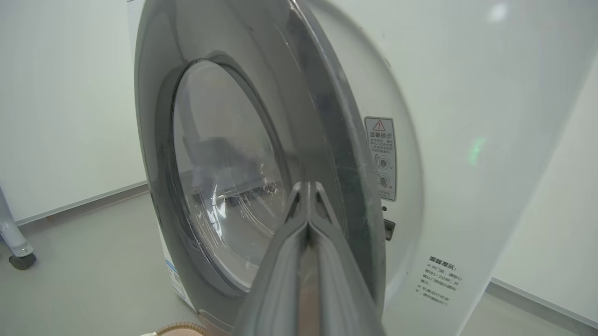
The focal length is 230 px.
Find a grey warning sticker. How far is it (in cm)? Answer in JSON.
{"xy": [379, 125], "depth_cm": 18.1}
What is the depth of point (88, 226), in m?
0.803
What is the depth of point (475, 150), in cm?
14.7
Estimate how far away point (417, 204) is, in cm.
18.4
